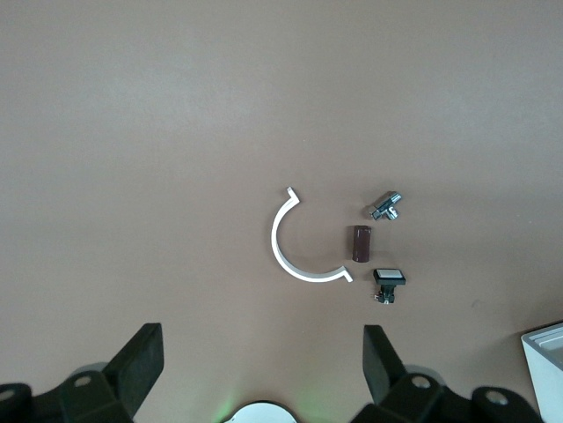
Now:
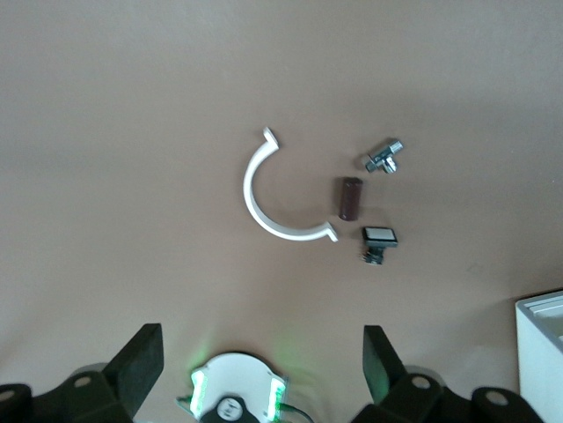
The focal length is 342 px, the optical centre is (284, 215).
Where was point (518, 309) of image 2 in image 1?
[524, 343]
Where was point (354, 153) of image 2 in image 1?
[361, 205]
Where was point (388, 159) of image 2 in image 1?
[390, 209]
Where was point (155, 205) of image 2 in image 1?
[192, 257]
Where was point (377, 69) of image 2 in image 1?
[375, 138]
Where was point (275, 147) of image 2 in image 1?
[297, 202]
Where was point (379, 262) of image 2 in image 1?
[391, 300]
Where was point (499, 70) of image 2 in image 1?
[469, 136]
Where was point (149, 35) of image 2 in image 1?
[197, 120]
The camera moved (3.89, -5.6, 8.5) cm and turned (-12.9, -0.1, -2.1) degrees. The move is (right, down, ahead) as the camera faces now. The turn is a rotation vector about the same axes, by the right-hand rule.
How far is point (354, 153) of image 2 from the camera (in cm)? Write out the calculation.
In image 1: (361, 205)
Lens distortion: small
Without the rotation = (361, 205) rotated by (12.9, 0.1, 2.1) degrees = (366, 129)
Shift in y = 129 - 153 = -24 px
Pixels from centre = 129 - 215 = -86 px
Depth = (focal length × move down - pixels from centre × move ahead) / shift = (342 × (-5.6) - (-86) × 8.5) / (-24) = (-1915.2 - (-731)) / (-24) = -1184.2 / (-24) = 49.3 cm
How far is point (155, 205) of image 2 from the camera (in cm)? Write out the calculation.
In image 1: (192, 257)
Lens distortion: small
Without the rotation = (192, 257) rotated by (12.9, 0.1, 2.1) degrees = (193, 176)
Shift in x = 193 - 155 = 38 px
Pixels from centre = 193 - 284 = -91 px
Depth = (focal length × move right - pixels from centre × move ahead) / shift = (342 × 3.89 - (-91) × 8.5) / 38 = (1330.38 - (-773.5)) / 38 = 2103.88 / 38 = 55.4 cm
